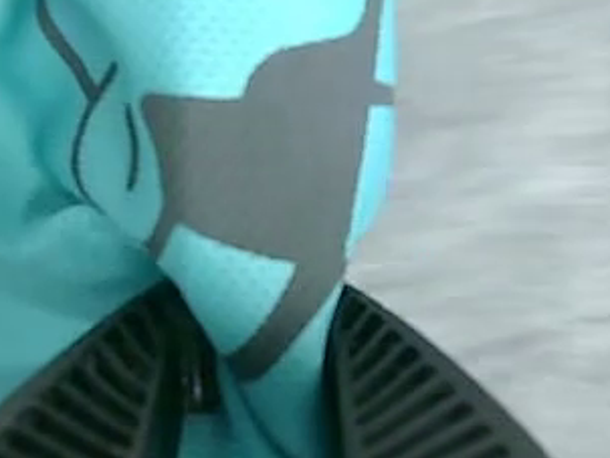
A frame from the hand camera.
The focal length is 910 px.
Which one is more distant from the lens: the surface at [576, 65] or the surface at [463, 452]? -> the surface at [576, 65]
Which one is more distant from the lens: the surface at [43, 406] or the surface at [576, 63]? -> the surface at [576, 63]
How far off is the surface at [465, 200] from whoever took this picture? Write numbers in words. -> twenty-one centimetres
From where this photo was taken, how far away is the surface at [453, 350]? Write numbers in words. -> twenty-one centimetres
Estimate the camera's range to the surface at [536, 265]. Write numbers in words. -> twenty centimetres
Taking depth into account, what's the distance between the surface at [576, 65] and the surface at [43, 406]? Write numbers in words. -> fifteen centimetres
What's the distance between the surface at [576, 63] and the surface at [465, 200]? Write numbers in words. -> four centimetres
